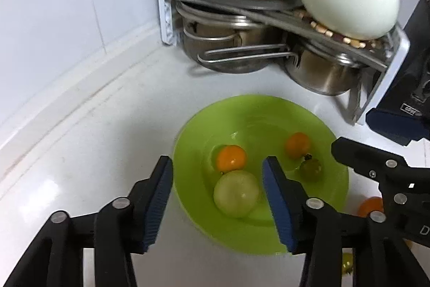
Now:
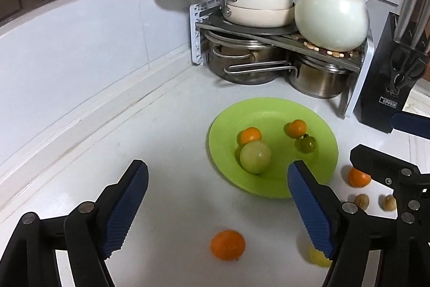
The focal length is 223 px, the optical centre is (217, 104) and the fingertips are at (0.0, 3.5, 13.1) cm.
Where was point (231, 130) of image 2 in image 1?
[207, 143]
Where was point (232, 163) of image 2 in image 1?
[204, 199]
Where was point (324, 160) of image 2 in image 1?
[331, 189]
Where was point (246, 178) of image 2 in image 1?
[223, 225]
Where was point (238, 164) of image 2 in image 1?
[213, 202]
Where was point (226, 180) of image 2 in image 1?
[195, 227]
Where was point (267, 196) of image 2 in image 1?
[251, 254]
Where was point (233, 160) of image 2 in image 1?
[206, 195]
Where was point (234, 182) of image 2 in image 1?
[206, 233]
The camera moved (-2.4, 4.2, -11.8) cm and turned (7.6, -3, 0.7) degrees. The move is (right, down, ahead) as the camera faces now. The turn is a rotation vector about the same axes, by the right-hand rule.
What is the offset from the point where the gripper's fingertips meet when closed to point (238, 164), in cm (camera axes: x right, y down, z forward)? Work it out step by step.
Match in image 1: (213, 202)
Lens distortion: small
Without the rotation = (213, 202) rotated by (-7.6, 3, -0.7) degrees = (226, 240)
Parallax in y = 240 - 164 = 76 px
Pixels from centre = 240 - 104 = 136 px
Depth = (focal length × move down - pixels from centre × move ahead) / parallax = (223 × 4.2 - 136 × (-11.8)) / 76 = (936.6 - (-1604.8)) / 76 = 2541.4 / 76 = 33.4 cm
Right of the camera ≈ 3.2 cm
Down from the camera ≈ 9.2 cm
Offset = (right, down, depth) - fingertips = (3.2, 9.2, 33.4) - (0.0, 3.5, 13.1) = (3.2, 5.7, 20.3) cm
Between the fingers? no
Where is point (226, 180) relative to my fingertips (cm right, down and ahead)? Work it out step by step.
Match in image 1: (195, 227)
Lens distortion: too large to triangulate
Estimated depth ≈ 32.0 cm
Right of the camera ≈ 1.2 cm
Down from the camera ≈ 11.4 cm
Offset = (right, down, depth) - fingertips = (1.2, 11.4, 32.0) - (0.0, 3.5, 13.1) = (1.2, 7.9, 18.9) cm
Between the fingers? no
